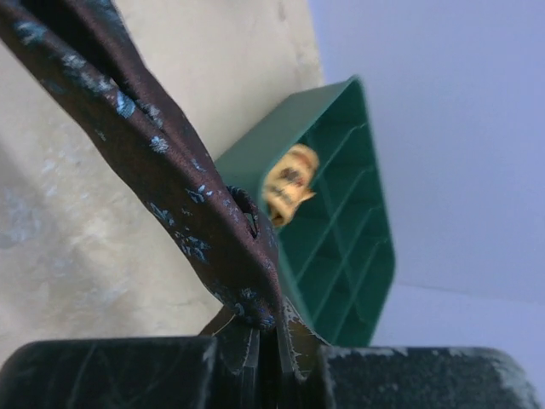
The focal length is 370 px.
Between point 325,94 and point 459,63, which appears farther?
point 459,63

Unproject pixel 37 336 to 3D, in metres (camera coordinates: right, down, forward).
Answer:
(-0.138, 0.077, 0.215)

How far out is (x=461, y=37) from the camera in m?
0.42

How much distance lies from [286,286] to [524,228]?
1.263ft

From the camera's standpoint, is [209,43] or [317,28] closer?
[209,43]

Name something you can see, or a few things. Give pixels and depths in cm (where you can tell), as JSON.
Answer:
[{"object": "tie", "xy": [163, 162]}, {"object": "tray", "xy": [341, 256], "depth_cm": 43.4}]

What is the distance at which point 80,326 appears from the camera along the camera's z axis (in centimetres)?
23.6

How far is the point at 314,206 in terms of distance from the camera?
0.41 meters

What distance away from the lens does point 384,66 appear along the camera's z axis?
484mm

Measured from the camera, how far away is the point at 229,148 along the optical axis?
0.34m

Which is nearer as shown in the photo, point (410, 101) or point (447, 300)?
point (410, 101)

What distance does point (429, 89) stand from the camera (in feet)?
1.54

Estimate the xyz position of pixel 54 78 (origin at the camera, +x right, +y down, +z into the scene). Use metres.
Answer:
(-0.038, -0.022, 0.064)

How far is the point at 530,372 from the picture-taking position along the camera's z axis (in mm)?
459

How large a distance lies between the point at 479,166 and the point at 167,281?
422 millimetres

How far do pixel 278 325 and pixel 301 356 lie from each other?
0.02 meters

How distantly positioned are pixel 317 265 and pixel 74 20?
393 millimetres

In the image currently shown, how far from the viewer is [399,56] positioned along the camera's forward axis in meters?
0.47
